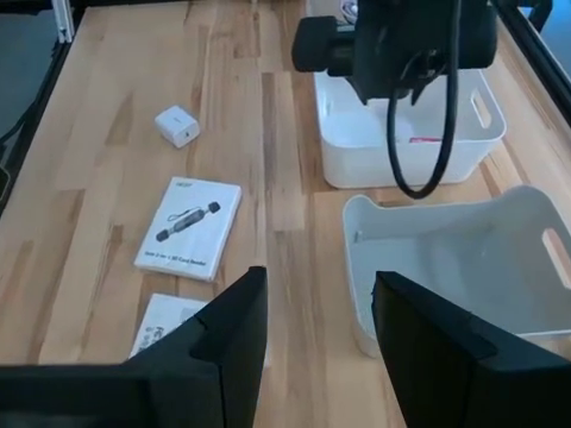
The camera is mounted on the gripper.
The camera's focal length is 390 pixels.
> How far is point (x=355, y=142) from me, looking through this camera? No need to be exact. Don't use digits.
Nineteen inches.
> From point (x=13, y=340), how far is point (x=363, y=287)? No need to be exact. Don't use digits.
Fourteen inches.
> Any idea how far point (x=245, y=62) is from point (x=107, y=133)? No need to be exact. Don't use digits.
Nine inches.
